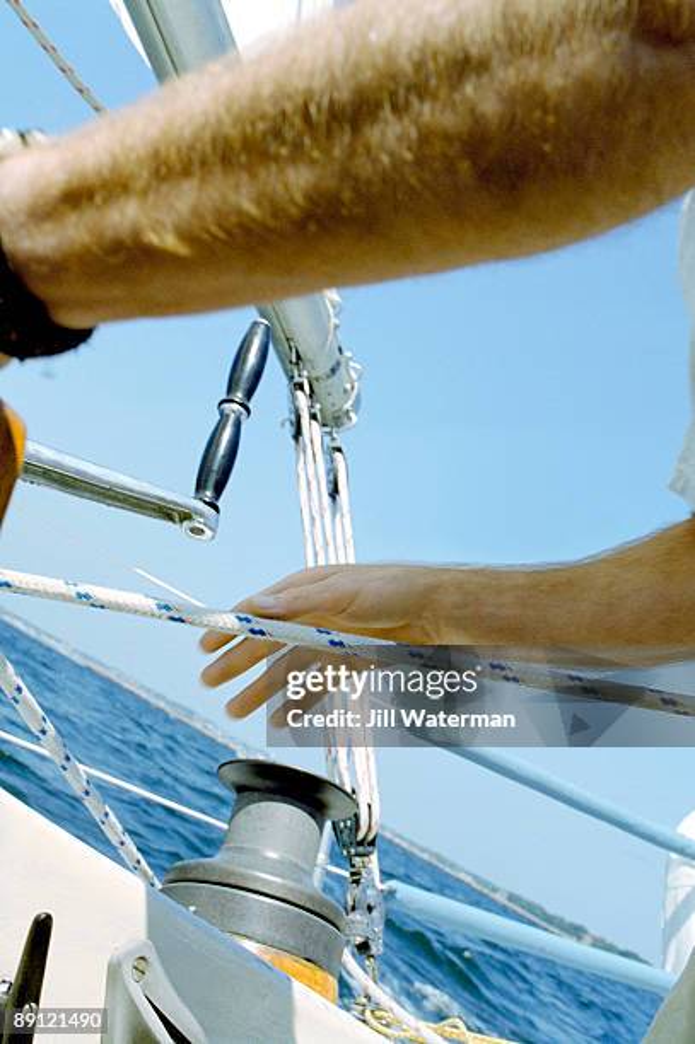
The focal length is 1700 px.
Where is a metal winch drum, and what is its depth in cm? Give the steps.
Location: (272, 870)
Opposite edges: (258, 759), (287, 973)
Size in pixels = √((287 − 258)² + (973 − 759)²) = 216 px
Actual size ≈ 17.0 cm
Depth = focal length × actual size / size in pixels = 1700 × 17.0 / 216 = 133.8 cm
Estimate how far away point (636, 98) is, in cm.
82.3
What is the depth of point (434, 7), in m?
0.826
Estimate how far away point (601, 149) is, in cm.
82.3
